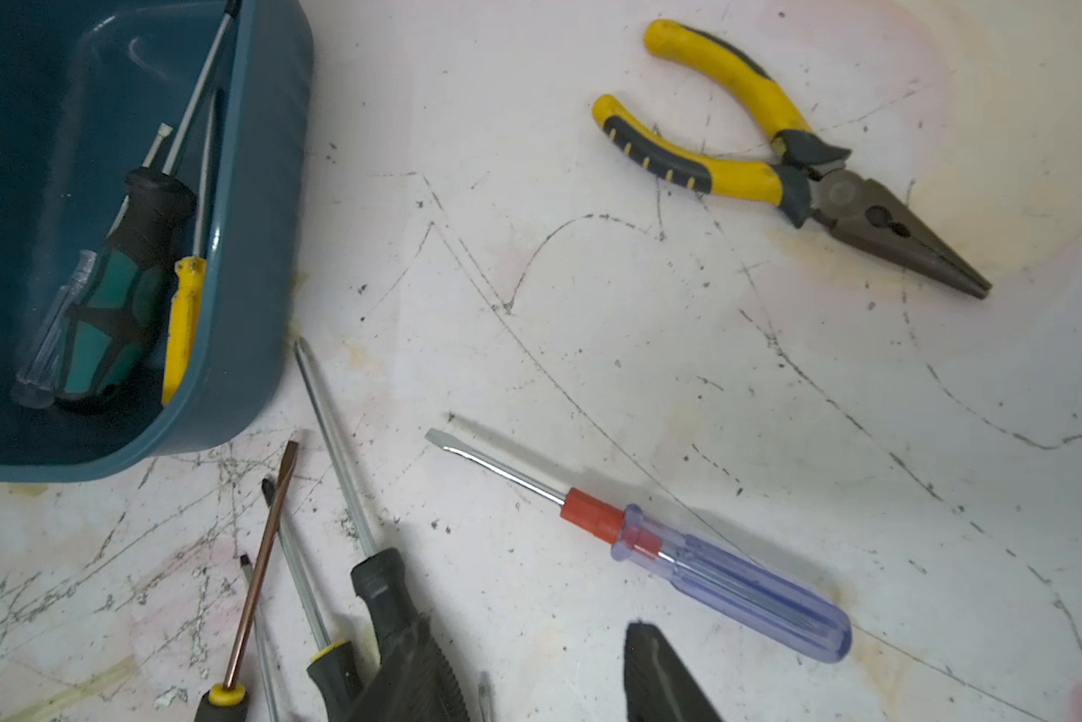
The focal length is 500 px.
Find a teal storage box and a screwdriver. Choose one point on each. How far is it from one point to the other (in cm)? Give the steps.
Teal storage box: at (52, 36), depth ≈ 26.2 cm
Screwdriver: at (781, 609), depth ≈ 16.9 cm
Gap across the image ≈ 41.2 cm
Depth gap = 26.2 − 16.9 = 9.3 cm
Distance = √(gap across the image² + depth gap²) = √(41.2² + 9.3²) = 42.2 cm
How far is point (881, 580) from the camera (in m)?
0.180
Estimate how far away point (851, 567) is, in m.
0.182
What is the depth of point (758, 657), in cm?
18.3
